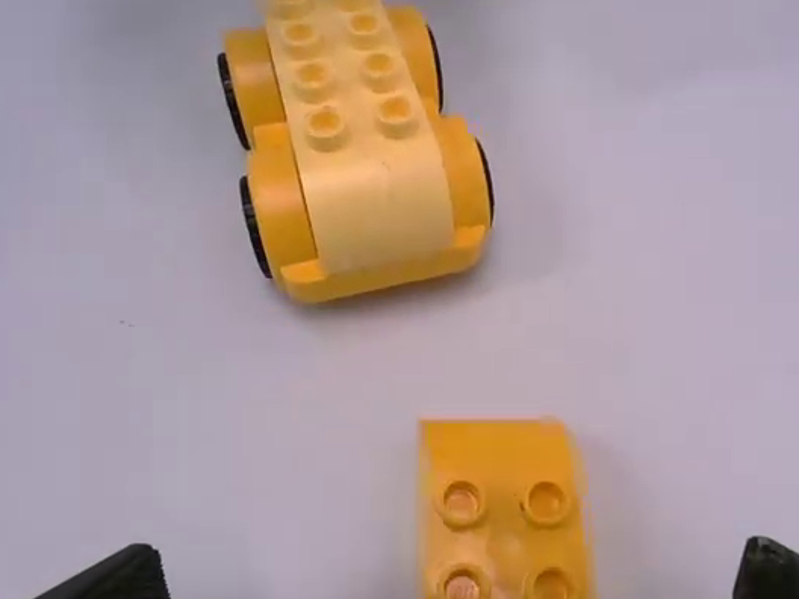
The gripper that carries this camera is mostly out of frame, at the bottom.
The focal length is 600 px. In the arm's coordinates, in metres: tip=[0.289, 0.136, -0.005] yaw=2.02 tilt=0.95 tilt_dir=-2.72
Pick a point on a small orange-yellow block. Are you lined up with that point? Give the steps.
Small orange-yellow block: pixel (504, 595)
Going straight down, the gripper lands at: (447, 582)
Offset right in the picture ≈ 0.010 m
Offset up in the picture ≈ -0.002 m
Picture right, in the arm's axes = (cos(yaw), sin(yaw)) = (cos(2.02), sin(2.02)) = (-0.434, 0.901)
Picture up, in the arm's axes = (-sin(yaw), cos(yaw)) = (-0.901, -0.434)
Move = offset right × picture right + offset up × picture up = 0.010 × (-0.434, 0.901) + (-0.002) × (-0.901, -0.434) = (-0.003, 0.010) m
New position = tip + move = (0.289, 0.136) + (-0.003, 0.010) = (0.286, 0.146) m
Distance to move = √((-0.003)² + 0.010²) = 0.010 m
Lined up (within 0.02 m)? 0.010 < 0.02, so yes
